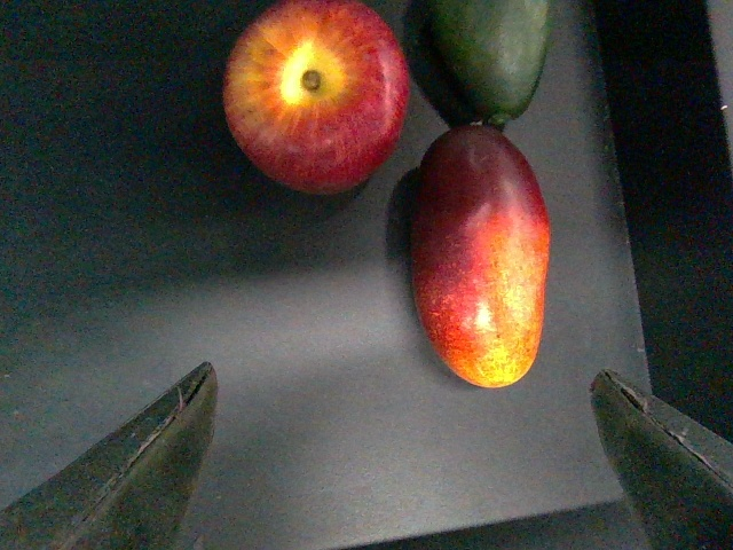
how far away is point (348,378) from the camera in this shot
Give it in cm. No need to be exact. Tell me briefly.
From where the picture was taken, point (348,378) is about 23cm away.
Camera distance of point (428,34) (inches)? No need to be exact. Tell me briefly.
The z-distance from the camera to point (428,34) is 9in.
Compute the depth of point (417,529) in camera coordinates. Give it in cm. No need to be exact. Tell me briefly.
Relative to the camera, point (417,529) sits at a depth of 23cm.
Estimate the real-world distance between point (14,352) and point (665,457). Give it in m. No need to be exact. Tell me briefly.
Between point (14,352) and point (665,457), the distance is 0.25m.
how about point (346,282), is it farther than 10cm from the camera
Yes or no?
yes
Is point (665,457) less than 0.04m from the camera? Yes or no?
no
